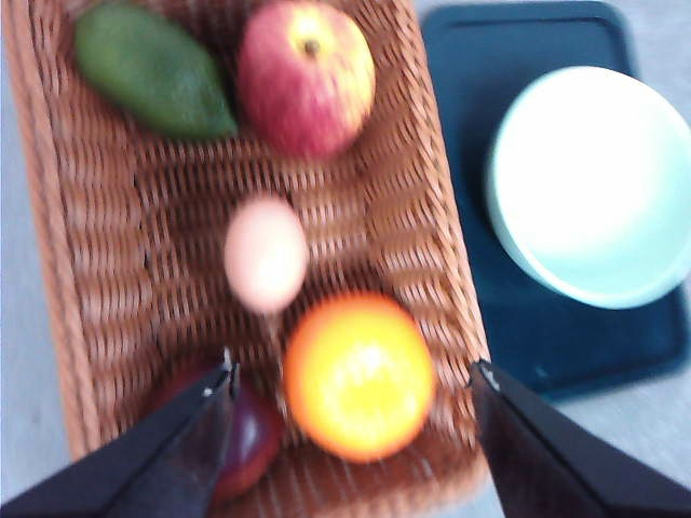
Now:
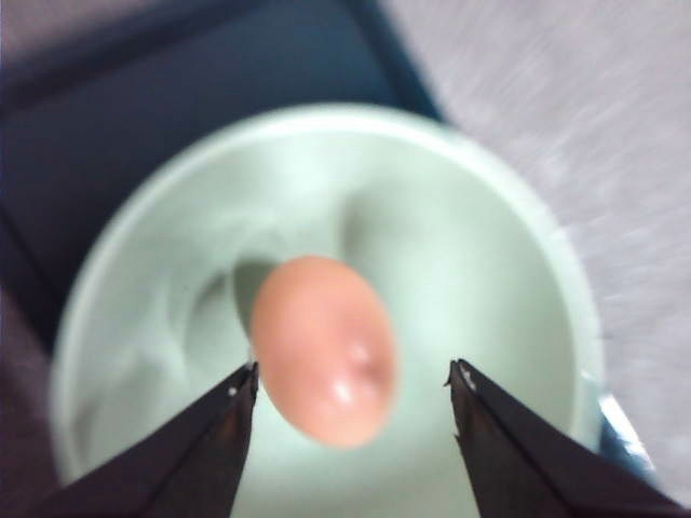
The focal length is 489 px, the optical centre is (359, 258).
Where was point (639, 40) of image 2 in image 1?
out of view
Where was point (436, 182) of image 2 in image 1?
[660, 127]
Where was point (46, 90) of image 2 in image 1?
[477, 27]
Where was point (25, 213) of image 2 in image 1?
[450, 79]
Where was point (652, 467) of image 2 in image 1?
out of view
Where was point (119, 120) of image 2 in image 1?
[501, 53]
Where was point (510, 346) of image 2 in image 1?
[662, 218]
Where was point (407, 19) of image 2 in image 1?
[646, 57]
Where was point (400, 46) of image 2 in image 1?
[640, 69]
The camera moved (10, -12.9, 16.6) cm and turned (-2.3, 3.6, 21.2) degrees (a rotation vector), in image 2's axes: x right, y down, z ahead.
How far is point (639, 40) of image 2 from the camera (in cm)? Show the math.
Match in image 1: out of view, so can't triangulate
Depth: about 23.3 cm
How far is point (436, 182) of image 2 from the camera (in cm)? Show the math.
Match in image 1: (660, 127)
Lens distortion: small
Corrected for the turn = (660, 127) rotated by (2.3, -3.6, -21.2) degrees = (555, 17)
Shift in y = 17 - 182 = -165 px
Pixels from centre = 17 - 258 = -241 px
Depth = (focal length * move down - pixels from centre * move ahead) / shift = (489 * (-12.9) - (-241) * 16.6) / (-165) = (-6308.1 - (-4000.6)) / (-165) = -2307.5 / (-165) = 14.0 cm
